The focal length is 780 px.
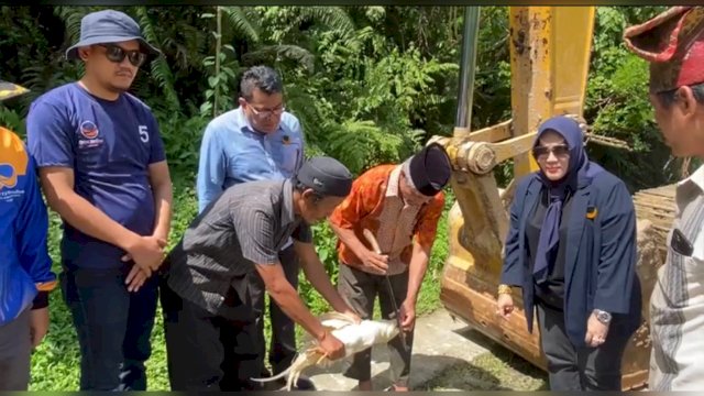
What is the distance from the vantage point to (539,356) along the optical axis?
3.60m

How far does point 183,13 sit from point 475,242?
141 inches

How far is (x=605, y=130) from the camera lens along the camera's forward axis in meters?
7.05

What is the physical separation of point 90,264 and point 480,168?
1874 mm

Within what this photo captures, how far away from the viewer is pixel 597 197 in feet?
8.41

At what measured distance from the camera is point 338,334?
97.7 inches

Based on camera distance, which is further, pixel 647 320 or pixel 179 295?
pixel 647 320

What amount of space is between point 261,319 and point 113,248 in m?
0.69

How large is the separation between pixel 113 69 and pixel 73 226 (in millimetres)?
442

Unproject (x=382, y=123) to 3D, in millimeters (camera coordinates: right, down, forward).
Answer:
(262, -643, 6797)

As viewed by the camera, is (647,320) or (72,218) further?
(647,320)

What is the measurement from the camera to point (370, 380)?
11.1ft

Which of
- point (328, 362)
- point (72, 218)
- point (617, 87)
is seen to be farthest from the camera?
point (617, 87)

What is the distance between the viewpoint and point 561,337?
272 cm

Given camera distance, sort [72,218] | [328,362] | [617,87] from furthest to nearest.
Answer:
[617,87]
[328,362]
[72,218]

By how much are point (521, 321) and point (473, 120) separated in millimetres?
4543

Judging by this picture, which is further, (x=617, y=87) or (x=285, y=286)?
(x=617, y=87)

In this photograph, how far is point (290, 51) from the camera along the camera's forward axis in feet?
21.1

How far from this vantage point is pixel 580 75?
354 cm

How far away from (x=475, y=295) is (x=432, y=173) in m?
1.31

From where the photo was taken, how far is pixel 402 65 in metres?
7.17

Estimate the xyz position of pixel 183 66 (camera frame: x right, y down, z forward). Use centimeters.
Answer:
(-133, -104, 618)

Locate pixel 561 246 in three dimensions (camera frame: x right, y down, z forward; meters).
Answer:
(0.70, 0.16, 2.61)
